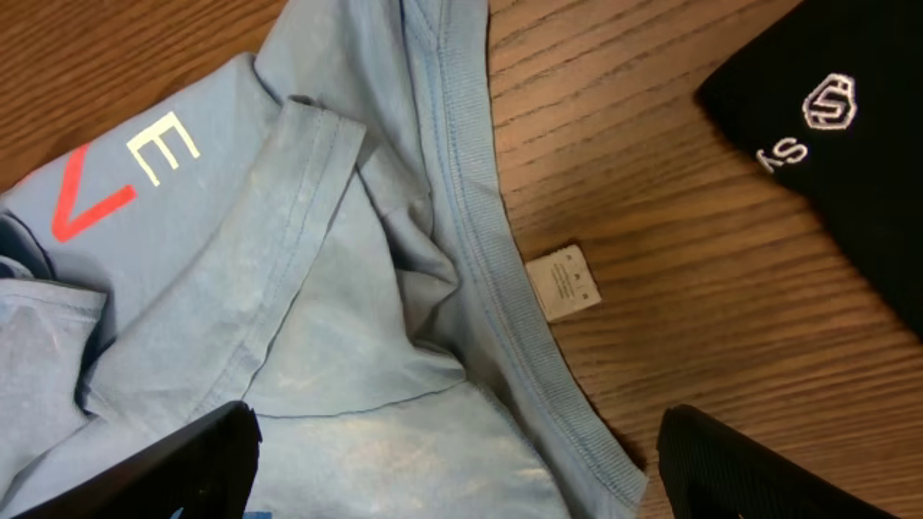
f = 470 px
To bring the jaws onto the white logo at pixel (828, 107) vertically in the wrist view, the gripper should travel 2.1 inches up.
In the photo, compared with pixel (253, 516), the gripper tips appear higher.
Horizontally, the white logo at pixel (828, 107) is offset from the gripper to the right.
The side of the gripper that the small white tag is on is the right.
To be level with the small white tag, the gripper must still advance 4.1 inches.
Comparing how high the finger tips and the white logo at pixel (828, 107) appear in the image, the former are lower.
